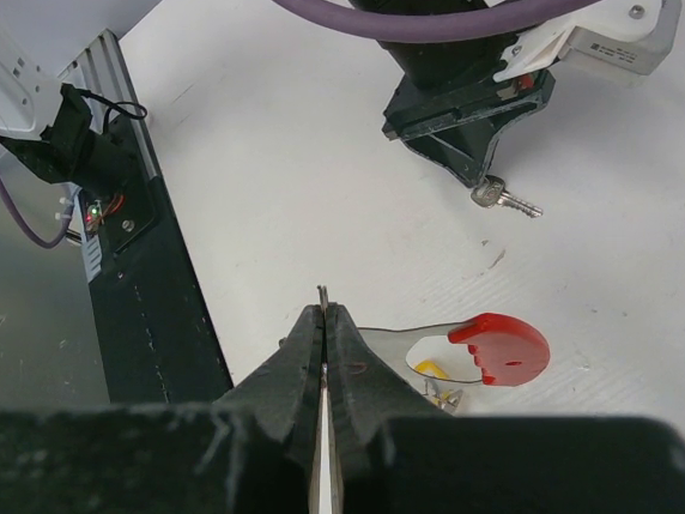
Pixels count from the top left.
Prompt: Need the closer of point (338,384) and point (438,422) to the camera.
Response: I'd say point (438,422).

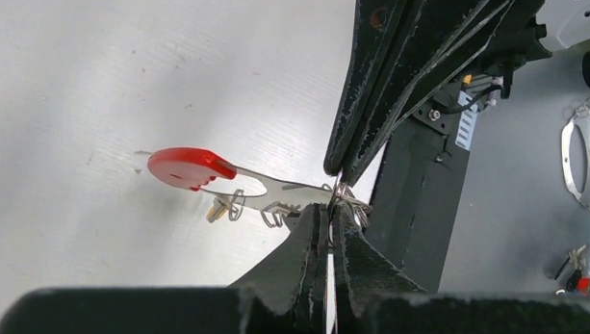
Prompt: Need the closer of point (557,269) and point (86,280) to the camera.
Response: I'd say point (86,280).

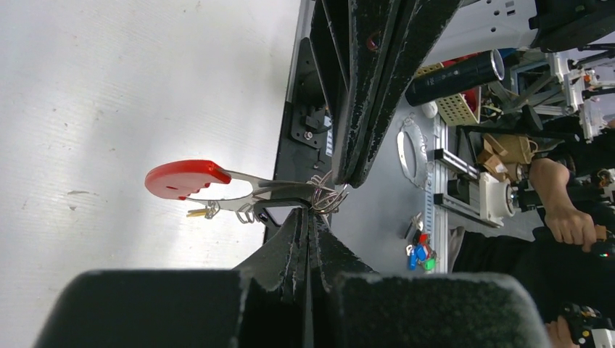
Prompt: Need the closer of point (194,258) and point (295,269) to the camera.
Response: I'd say point (295,269).

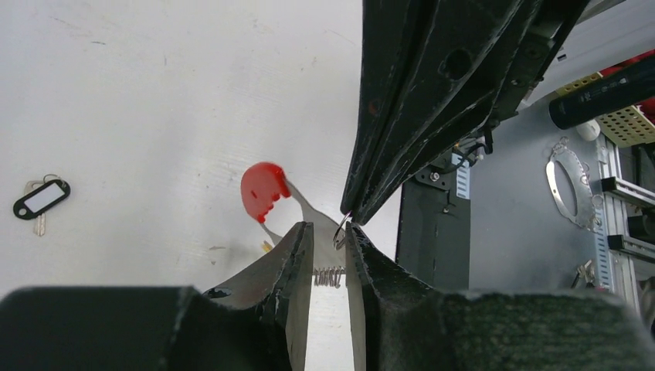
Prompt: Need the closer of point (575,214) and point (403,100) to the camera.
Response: I'd say point (403,100).

